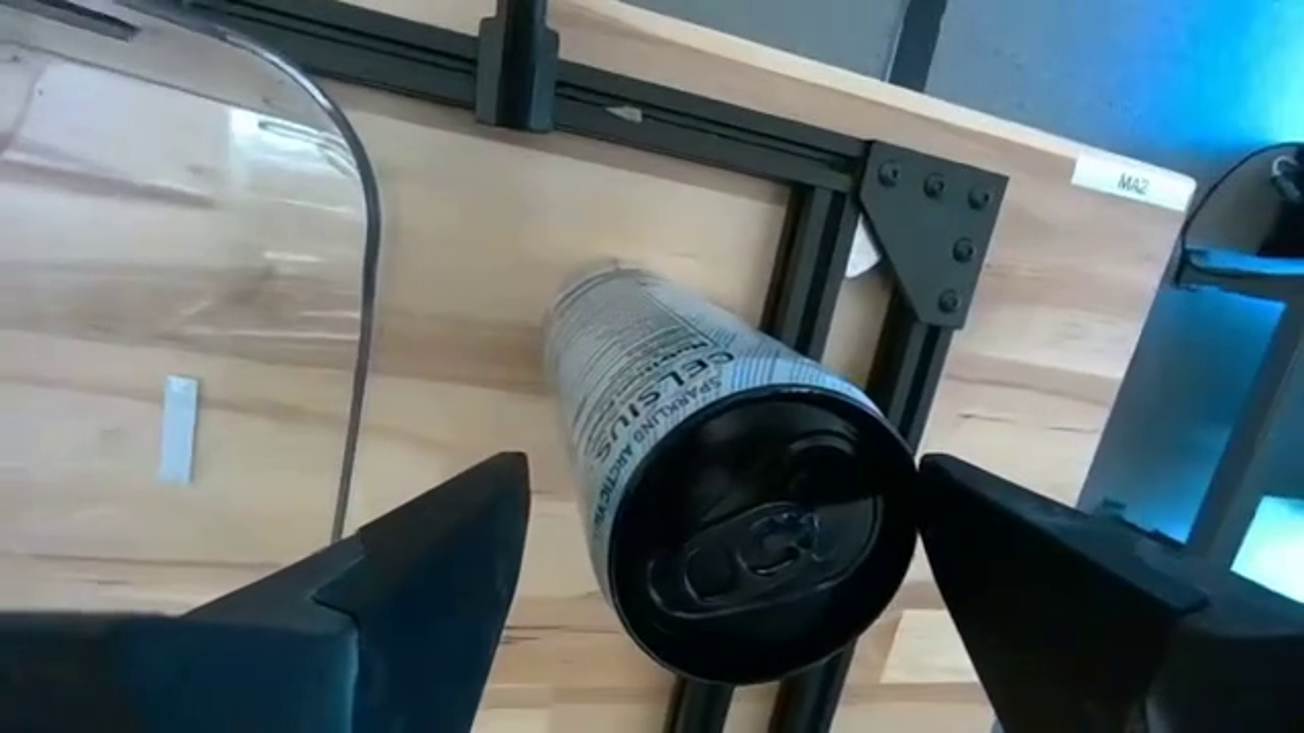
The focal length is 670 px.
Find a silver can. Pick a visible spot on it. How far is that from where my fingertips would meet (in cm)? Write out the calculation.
Where the fingertips would meet: at (726, 481), depth: about 10.9 cm
Silver can: at (714, 479), depth: about 10.2 cm
Ahead = object depth - fingertip depth = 10.2 - 10.9 = -0.7 cm
Right of the fingertips: about -0.3 cm
Down from the fingertips: about -0.1 cm
Straight-line distance = sqrt(ahead^2 + right^2 + down^2) = sqrt((-0.7)^2 + (-0.3)^2 + (-0.1)^2) = 0.8 cm
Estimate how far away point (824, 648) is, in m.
0.112
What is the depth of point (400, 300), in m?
0.230
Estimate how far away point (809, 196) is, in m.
0.238
